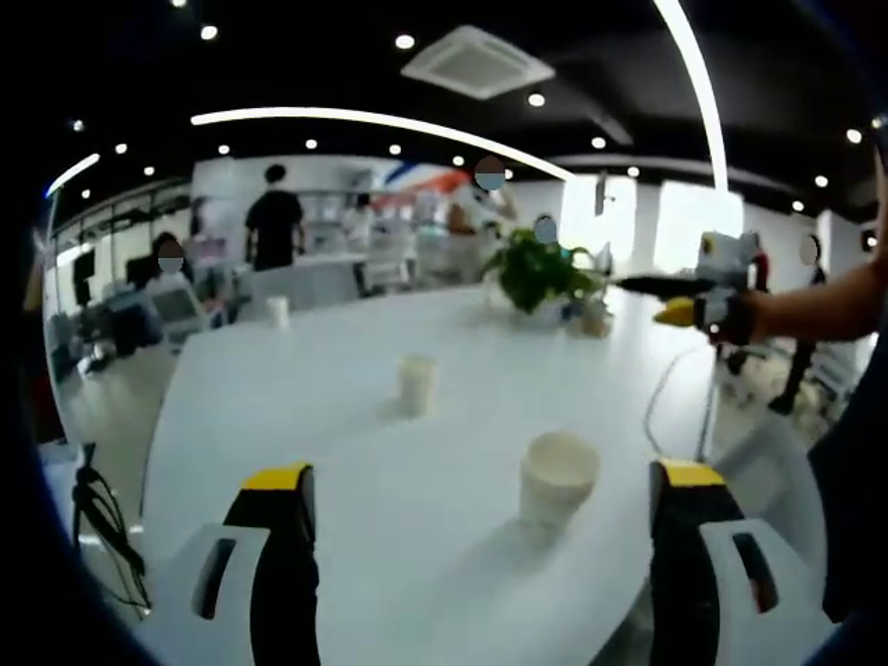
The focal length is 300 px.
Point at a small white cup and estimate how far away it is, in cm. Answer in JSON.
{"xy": [418, 378], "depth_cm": 48.3}
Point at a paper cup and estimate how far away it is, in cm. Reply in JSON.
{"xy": [559, 465], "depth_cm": 25.2}
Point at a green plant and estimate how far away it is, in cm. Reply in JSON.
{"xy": [537, 271], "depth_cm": 87.0}
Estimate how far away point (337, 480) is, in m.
0.333
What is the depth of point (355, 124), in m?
4.432
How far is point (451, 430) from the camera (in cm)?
46.2
